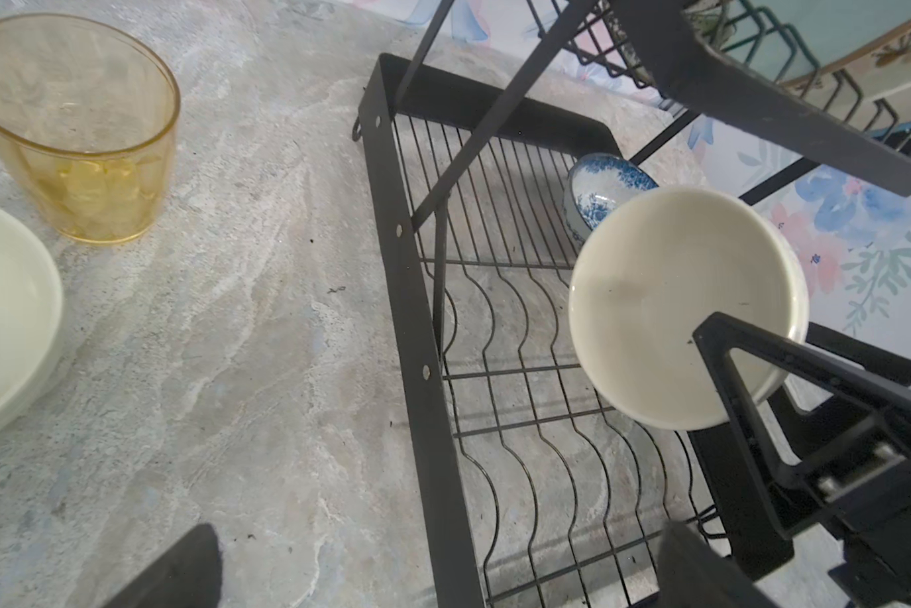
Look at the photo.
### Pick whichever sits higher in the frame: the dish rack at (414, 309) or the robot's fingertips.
the dish rack at (414, 309)

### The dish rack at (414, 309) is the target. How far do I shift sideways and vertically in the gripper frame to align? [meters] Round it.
left 0.01, then down 0.05

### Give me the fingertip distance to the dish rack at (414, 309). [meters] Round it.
0.20

